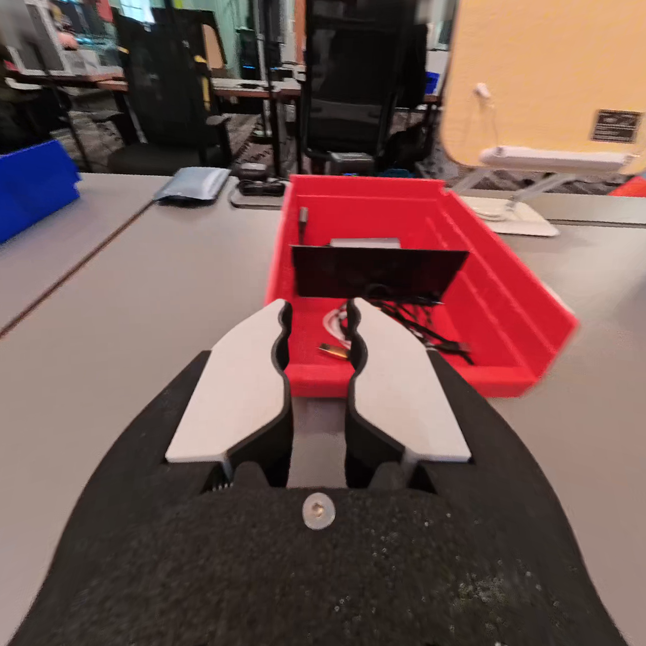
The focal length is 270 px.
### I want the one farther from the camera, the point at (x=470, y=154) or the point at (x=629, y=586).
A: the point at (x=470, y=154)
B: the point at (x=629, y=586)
A

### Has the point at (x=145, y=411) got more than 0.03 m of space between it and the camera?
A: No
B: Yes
B

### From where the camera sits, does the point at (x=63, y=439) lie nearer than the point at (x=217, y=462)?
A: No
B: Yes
A

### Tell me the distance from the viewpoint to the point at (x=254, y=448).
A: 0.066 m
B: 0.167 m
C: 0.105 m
A

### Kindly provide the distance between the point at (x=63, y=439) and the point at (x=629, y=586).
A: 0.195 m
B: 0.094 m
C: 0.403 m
C

